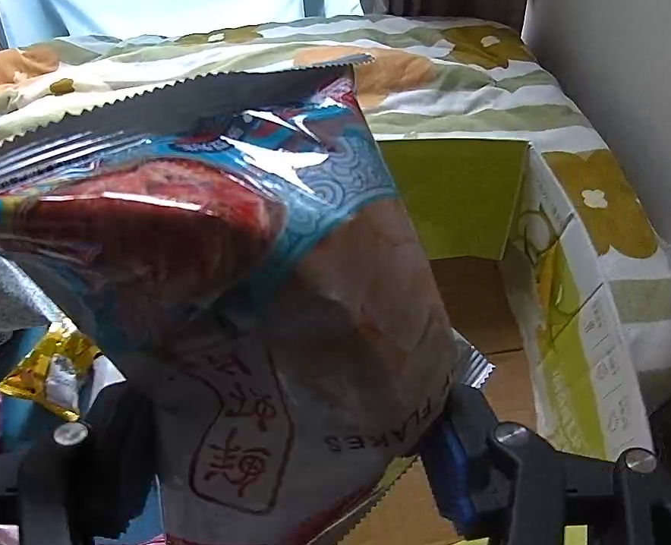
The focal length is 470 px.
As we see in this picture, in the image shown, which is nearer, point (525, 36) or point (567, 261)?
point (567, 261)

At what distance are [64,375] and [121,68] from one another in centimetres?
92.1

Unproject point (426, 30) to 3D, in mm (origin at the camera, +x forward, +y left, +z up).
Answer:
(1102, -253, 628)

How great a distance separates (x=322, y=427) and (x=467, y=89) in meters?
0.958

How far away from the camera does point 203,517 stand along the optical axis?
83 millimetres

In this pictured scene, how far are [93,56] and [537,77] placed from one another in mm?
1158

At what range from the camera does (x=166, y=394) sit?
8.4 centimetres

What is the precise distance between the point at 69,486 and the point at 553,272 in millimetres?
348

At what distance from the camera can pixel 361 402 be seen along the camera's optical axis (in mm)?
85

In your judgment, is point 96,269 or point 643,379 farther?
point 643,379

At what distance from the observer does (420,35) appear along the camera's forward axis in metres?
1.083

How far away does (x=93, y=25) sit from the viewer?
124.4 centimetres

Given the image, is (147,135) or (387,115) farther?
(387,115)

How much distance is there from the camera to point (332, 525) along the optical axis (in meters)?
0.092

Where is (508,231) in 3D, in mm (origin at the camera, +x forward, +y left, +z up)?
(410, -160, 35)

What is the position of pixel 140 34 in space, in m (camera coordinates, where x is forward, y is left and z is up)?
(1.294, 0.633, 0.775)

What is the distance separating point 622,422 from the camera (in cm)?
23.6

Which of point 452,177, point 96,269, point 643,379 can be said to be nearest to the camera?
point 96,269

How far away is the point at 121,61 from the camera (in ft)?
3.251

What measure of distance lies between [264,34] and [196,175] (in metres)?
1.196

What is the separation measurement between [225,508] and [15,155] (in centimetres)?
7.9

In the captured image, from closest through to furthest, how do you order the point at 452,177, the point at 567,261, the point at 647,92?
the point at 567,261 → the point at 452,177 → the point at 647,92

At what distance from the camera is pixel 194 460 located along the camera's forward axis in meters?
0.084
